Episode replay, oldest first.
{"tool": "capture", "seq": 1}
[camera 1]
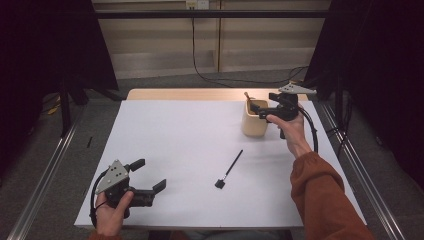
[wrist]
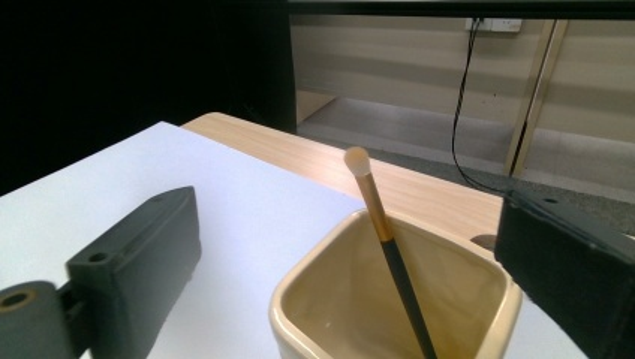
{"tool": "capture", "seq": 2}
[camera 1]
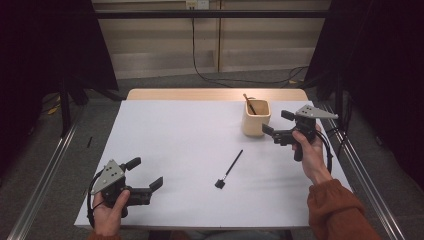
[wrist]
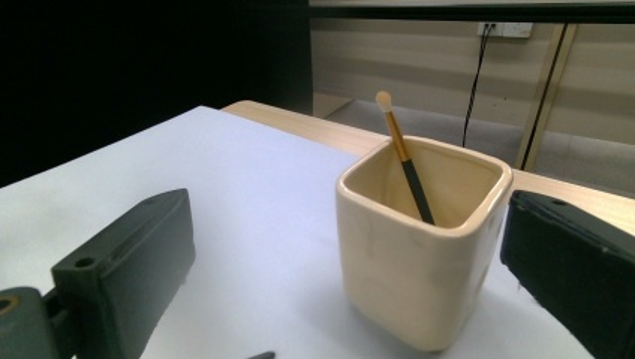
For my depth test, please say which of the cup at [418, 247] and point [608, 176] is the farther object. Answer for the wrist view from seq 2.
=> point [608, 176]
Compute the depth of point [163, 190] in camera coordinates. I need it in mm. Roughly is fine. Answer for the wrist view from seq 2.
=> 406
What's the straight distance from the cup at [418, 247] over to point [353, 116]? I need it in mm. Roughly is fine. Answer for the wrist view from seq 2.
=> 1931
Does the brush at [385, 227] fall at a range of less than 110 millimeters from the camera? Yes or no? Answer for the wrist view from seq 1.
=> No
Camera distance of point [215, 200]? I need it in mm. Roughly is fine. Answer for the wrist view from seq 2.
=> 376
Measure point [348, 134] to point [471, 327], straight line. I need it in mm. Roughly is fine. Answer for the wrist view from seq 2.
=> 354
